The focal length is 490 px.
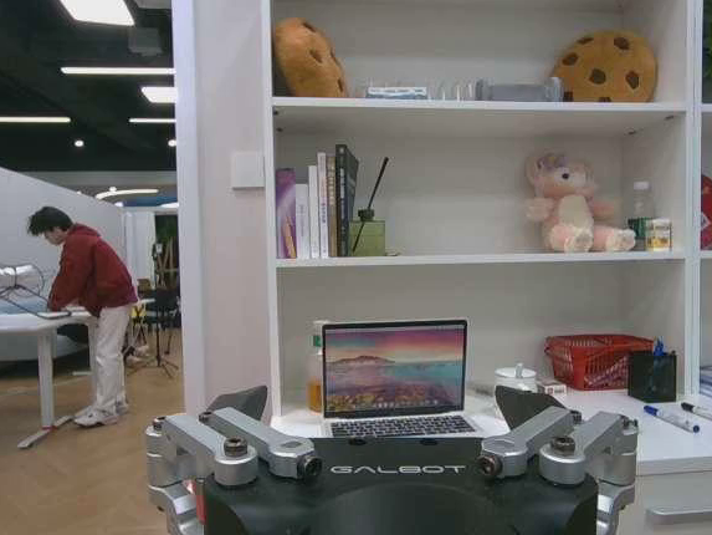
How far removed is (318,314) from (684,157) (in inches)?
38.18

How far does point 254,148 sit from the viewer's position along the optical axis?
50.98 inches

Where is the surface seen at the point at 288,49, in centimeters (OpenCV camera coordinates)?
(-14.4, -46.7, 106.1)

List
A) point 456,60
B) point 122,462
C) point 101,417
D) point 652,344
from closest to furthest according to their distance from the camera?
point 652,344 → point 456,60 → point 122,462 → point 101,417

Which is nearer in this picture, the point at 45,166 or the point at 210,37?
the point at 210,37

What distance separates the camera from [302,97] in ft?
3.582

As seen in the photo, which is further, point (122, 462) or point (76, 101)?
point (76, 101)

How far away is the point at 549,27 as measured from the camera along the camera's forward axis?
136.3 cm

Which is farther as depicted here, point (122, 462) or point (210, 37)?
point (122, 462)

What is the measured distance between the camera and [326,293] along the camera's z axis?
51.49 inches

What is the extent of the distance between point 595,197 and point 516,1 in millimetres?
568

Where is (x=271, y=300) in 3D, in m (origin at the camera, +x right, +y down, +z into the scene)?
(-0.182, 0.072, 1.056)

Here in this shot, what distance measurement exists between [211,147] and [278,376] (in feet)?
2.063

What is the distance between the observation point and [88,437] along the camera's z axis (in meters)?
3.077

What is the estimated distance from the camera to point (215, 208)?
50.69 inches

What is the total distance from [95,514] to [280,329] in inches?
64.82

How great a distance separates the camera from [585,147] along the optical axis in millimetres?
1372

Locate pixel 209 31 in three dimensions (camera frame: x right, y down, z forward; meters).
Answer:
(-0.380, -0.610, 1.282)

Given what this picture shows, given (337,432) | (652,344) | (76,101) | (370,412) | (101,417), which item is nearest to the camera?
(337,432)

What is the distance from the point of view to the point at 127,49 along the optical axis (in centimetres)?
592.3

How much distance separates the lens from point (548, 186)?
127.7 cm

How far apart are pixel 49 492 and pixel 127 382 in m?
2.150

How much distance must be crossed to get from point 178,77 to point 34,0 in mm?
5353
